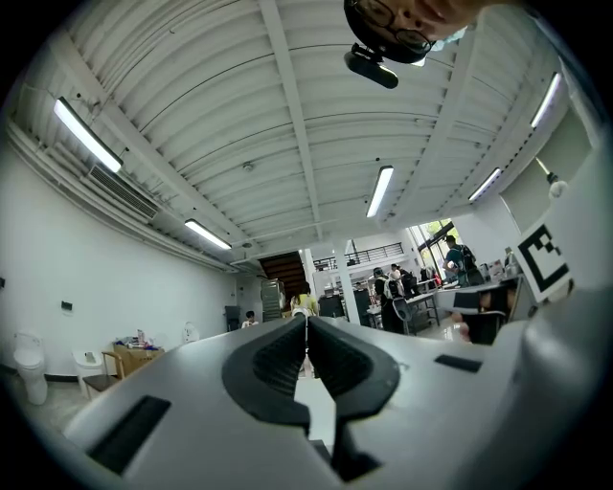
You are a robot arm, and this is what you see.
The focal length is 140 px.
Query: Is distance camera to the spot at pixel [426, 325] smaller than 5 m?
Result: yep
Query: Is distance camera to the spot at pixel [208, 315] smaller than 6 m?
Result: yep
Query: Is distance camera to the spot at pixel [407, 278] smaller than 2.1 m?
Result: nope
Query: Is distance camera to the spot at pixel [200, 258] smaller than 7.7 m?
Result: yep
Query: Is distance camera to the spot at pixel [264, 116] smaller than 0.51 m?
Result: nope
